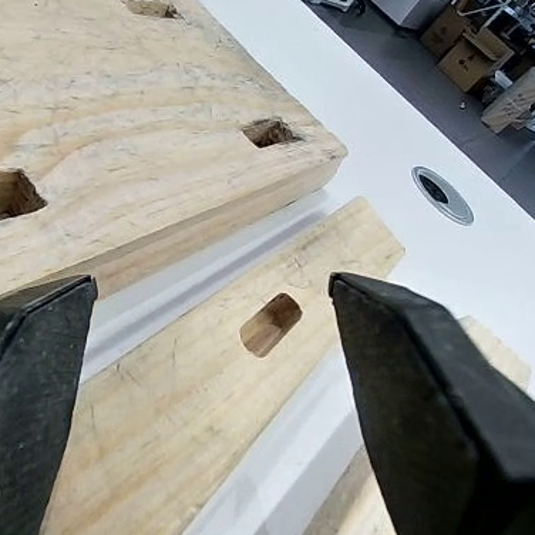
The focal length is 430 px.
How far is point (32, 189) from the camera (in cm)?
11.1
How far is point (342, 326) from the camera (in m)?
0.10
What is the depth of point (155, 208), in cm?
12.7
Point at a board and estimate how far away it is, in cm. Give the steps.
Pixel: (165, 421)
Endpoints: (145, 343), (256, 434)
Size in the image = sqrt((256 - 145)^2 + (434 - 343)^2) = 144 px
Real size ≈ 3.7 cm
Depth = focal length * real size / size in the image = 430 * 3.7 / 144 = 11.0 cm
